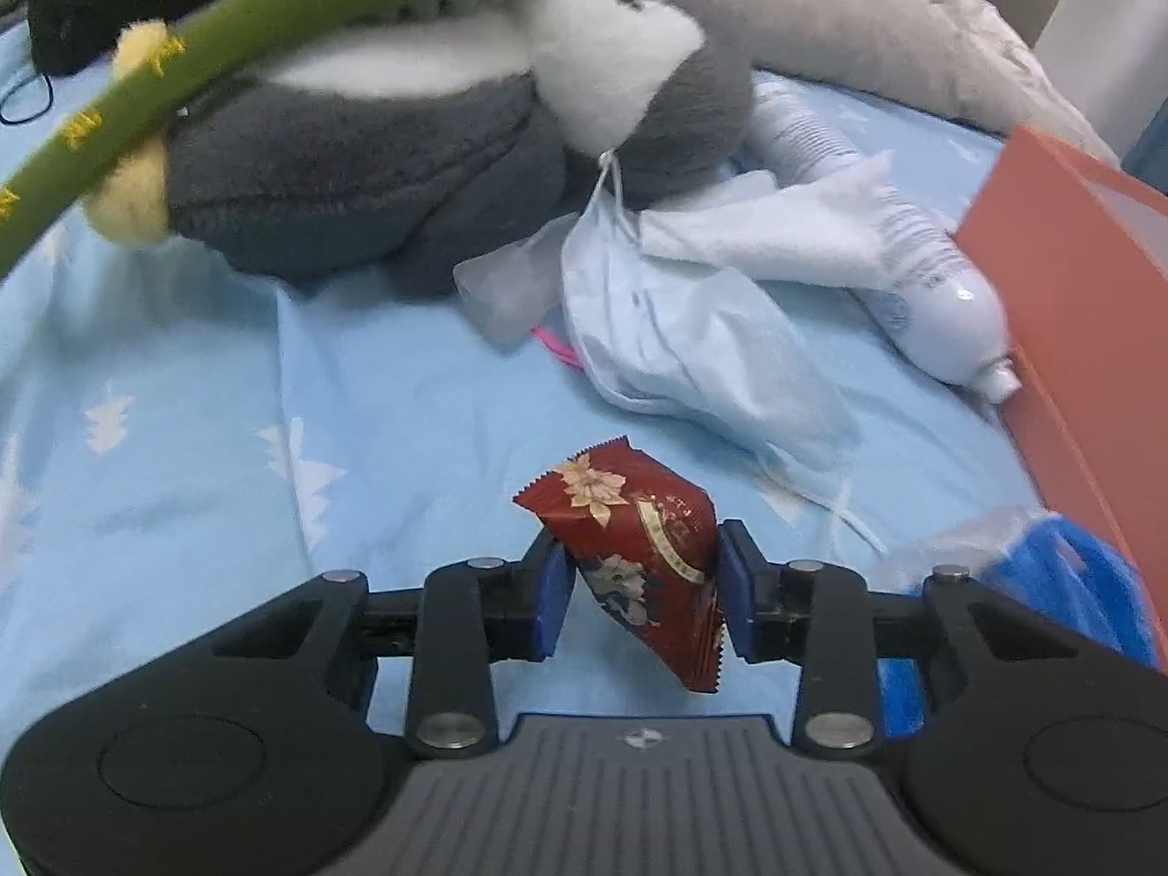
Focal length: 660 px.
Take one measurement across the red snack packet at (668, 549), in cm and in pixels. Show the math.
True size ≈ 3.3 cm
Opposite edges: (600, 605), (714, 512)
Size in the image = √((714 - 600)² + (605 - 512)²) = 147 px
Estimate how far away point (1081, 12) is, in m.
1.36
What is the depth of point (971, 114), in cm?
57.7
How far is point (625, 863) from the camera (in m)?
0.04
